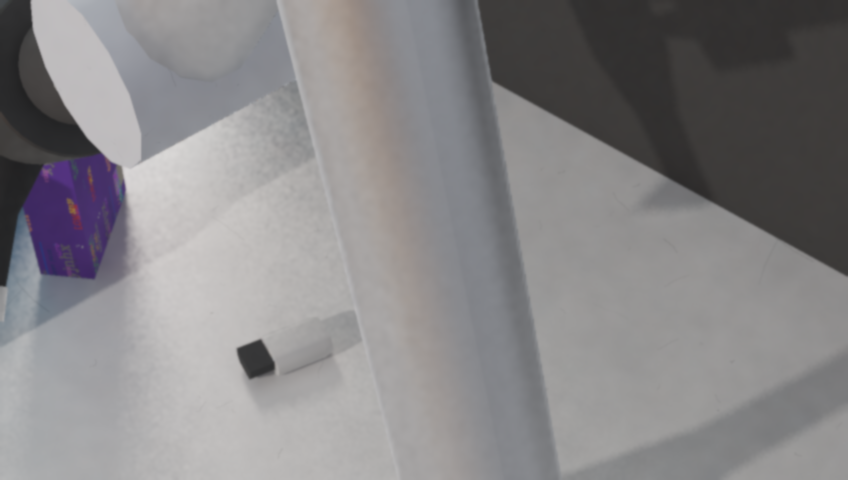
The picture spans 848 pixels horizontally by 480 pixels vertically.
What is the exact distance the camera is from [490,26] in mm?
1246

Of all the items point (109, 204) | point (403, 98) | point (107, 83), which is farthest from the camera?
point (109, 204)

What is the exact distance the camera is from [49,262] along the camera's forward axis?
3.746 feet

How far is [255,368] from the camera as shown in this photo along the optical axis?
1077mm

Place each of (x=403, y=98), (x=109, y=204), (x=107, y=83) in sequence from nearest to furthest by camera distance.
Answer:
(x=403, y=98) → (x=107, y=83) → (x=109, y=204)

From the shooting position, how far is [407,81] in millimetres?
489

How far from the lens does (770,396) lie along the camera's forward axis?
1076mm

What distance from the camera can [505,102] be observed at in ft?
4.16

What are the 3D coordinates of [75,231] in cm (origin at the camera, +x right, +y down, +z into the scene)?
(-22.9, -0.6, 111.5)

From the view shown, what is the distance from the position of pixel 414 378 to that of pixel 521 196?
65.3cm

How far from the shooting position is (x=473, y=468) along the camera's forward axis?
57.5cm

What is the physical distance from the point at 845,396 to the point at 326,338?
33.2cm

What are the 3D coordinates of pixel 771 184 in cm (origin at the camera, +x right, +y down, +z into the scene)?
(23.4, -3.7, 114.2)

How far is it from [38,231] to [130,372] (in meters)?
0.12

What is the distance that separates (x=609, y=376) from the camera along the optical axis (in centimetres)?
108.9

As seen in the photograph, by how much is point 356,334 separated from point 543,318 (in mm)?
124

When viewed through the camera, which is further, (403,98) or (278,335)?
(278,335)

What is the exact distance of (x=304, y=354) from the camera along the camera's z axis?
1.08m

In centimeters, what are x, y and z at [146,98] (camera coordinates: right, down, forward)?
(-10.1, -5.2, 61.8)

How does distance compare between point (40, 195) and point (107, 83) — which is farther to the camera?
point (40, 195)

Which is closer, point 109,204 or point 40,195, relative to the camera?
point 40,195

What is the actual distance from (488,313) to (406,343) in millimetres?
28

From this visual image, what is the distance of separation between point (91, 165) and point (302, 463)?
0.809 feet
